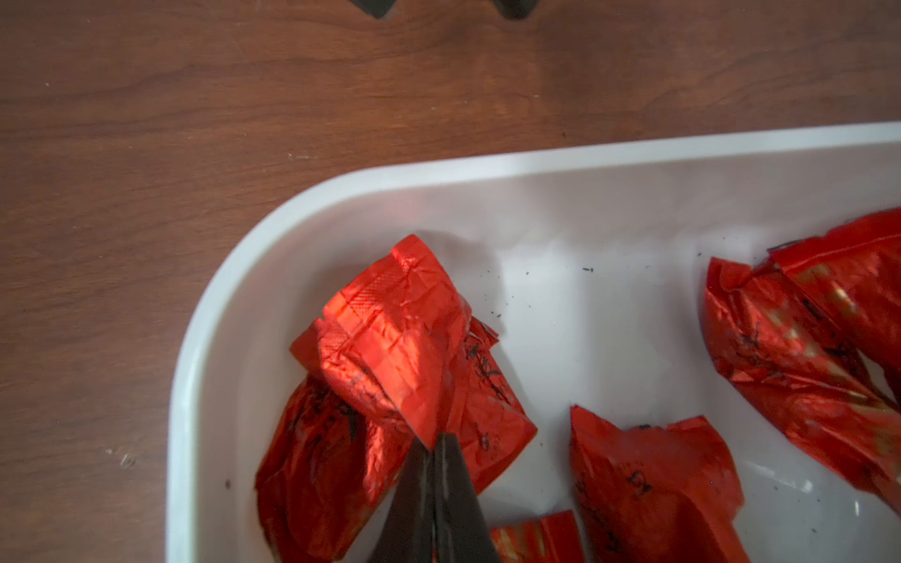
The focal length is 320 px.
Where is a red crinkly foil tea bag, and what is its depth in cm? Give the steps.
Position in the image: (658, 487)
Endpoints: (576, 484), (740, 484)
Size in the image = 740 − 576 = 164 px
Physical size ≈ 5.8 cm
Depth = focal length × physical size / size in the image = 320 × 5.8 / 164 = 11.3 cm
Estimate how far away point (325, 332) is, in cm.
8.9
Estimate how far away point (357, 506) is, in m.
0.099
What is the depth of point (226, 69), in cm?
13.4
